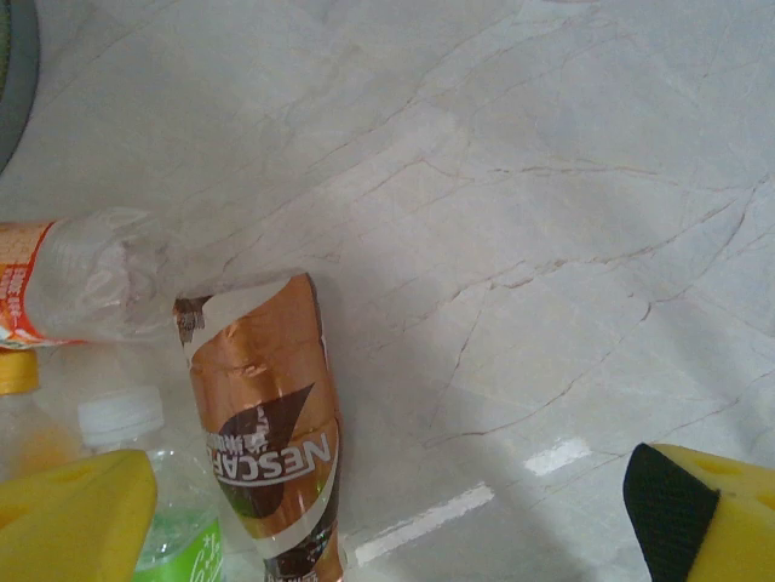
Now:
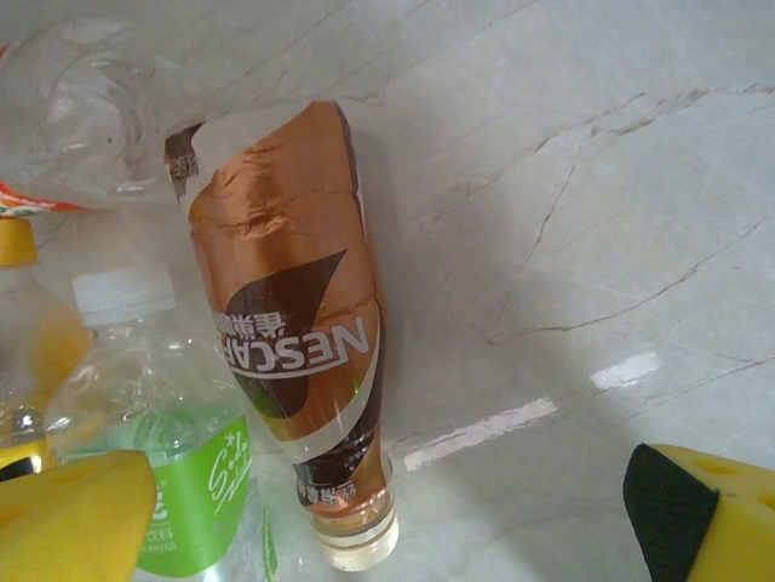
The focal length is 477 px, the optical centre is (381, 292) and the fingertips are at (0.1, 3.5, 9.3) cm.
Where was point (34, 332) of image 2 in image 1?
[26, 451]
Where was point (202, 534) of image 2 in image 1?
out of view
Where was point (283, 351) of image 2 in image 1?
[265, 463]
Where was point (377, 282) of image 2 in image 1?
[336, 404]
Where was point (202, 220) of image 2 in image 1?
[205, 362]
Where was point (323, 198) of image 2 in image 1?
[298, 346]
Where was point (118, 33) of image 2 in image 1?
[144, 219]
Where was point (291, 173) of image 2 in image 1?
[275, 330]
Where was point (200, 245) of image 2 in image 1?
[199, 380]
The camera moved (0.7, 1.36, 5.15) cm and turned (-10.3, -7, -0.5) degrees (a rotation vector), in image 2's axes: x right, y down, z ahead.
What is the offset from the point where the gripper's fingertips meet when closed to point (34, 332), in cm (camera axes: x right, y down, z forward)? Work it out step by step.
Match in image 1: (26, 451)
Lens distortion: small
Corrected for the turn = (26, 451) rotated by (10.3, 7, 0.5) degrees = (120, 349)
Disparity in x = 120 - 34 = 86 px
Pixels from centre = 120 - 381 = -261 px
Depth = (focal length · move right - pixels from centre · move ahead) / disparity = (477 · 0.7 - (-261) · 5.15) / 86 = (333.9 - (-1344.15)) / 86 = 1678.05 / 86 = 19.5 cm
Right of the camera ≈ -14.4 cm
Down from the camera ≈ 1.7 cm
Offset = (right, down, depth) - fingertips = (-14.4, 1.7, 19.5) - (0.1, 3.5, 9.3) = (-14.5, -1.8, 10.2) cm
Would the fingertips close on that exact spot? no
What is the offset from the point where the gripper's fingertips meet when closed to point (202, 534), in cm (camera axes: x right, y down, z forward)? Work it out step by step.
Match in image 1: out of view, so can't triangulate
Estimated depth ≈ 16.1 cm
Right of the camera = (x - centre x) · depth / focal length = (202 - 381) · 16.1 / 477 = -6.0 cm
Down from the camera = (y - centre y) · depth / focal length = (534 - 292) · 16.1 / 477 = 8.2 cm
Offset = (right, down, depth) - fingertips = (-6.0, 8.2, 16.1) - (0.1, 3.5, 9.3) = (-6.1, 4.7, 6.8) cm
Would the fingertips close on that exact spot? no
